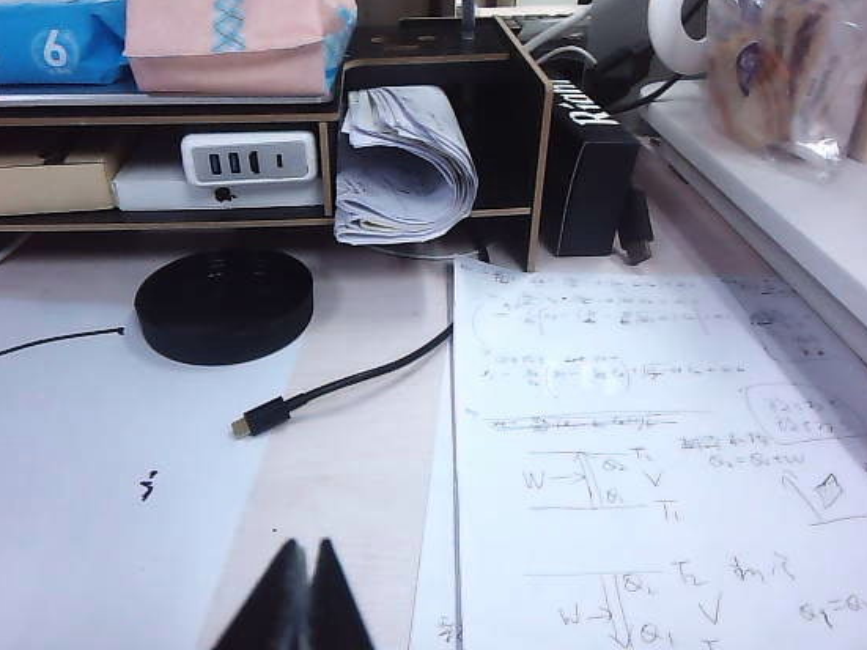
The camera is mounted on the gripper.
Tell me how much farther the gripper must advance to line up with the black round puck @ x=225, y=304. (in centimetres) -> 27.1 cm
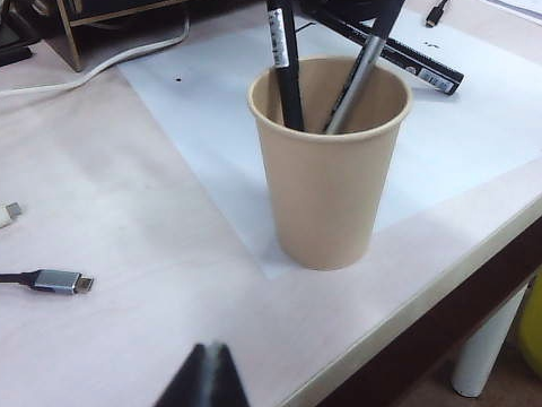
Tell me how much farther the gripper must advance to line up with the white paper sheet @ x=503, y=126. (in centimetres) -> 27.1 cm
